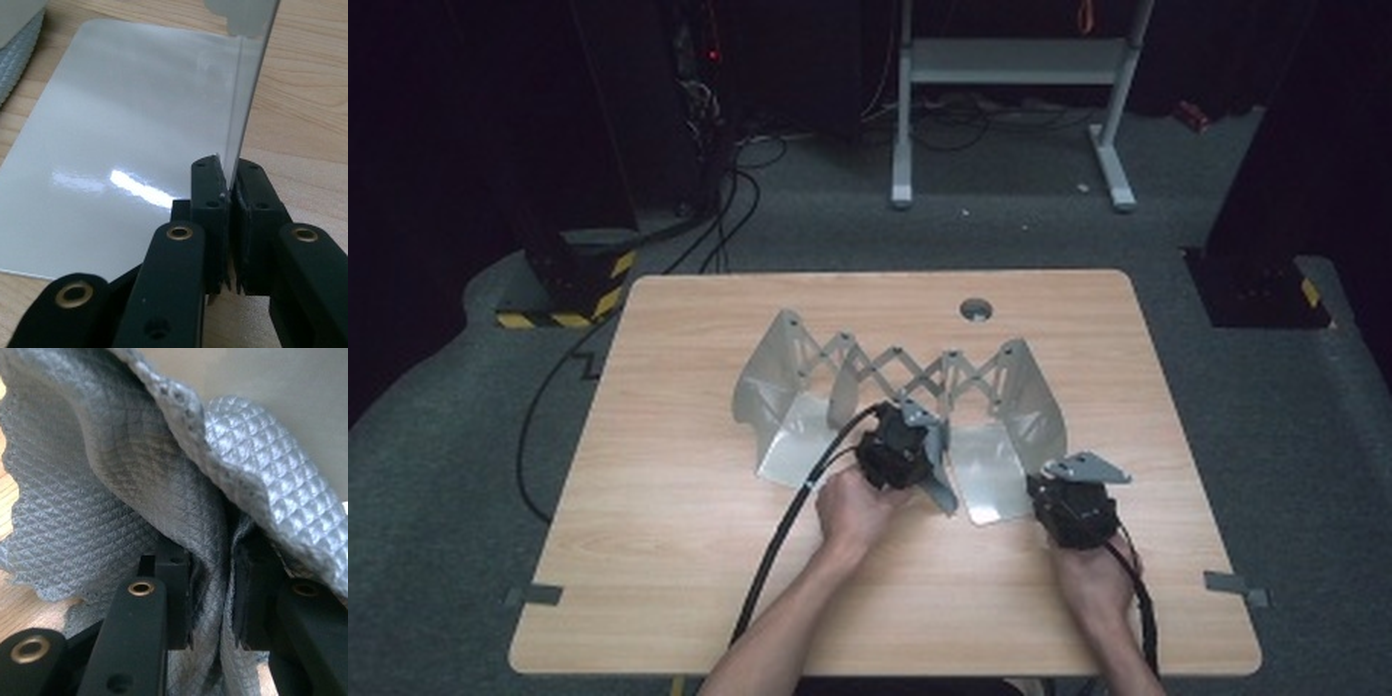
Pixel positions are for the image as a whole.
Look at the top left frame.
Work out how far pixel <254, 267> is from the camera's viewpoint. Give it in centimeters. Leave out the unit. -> 7.5
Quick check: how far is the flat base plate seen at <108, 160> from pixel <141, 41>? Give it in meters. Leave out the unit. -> 0.076
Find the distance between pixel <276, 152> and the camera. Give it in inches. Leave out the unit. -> 5.0
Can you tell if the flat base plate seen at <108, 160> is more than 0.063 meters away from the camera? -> Yes
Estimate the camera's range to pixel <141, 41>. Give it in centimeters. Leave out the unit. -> 16.7
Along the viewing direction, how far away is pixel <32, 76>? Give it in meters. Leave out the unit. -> 0.156
